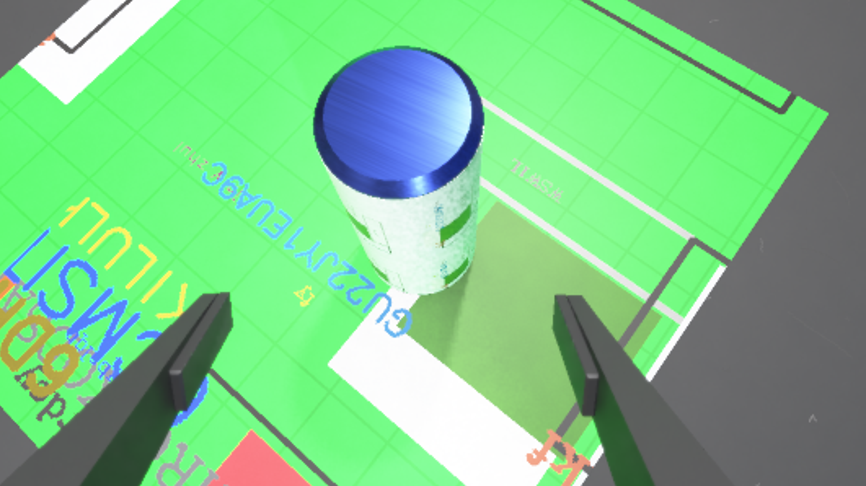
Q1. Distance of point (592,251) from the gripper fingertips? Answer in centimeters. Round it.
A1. 19 cm.

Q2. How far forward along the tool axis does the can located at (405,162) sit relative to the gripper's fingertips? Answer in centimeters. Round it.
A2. Around 5 cm forward.

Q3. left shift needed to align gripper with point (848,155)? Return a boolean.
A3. false

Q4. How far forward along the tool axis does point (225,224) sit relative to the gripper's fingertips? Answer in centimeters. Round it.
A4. About 18 cm along the axis.

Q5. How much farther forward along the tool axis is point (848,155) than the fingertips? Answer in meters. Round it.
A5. Point (848,155) is 0.19 m ahead.

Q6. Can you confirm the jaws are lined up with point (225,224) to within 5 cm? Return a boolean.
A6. false

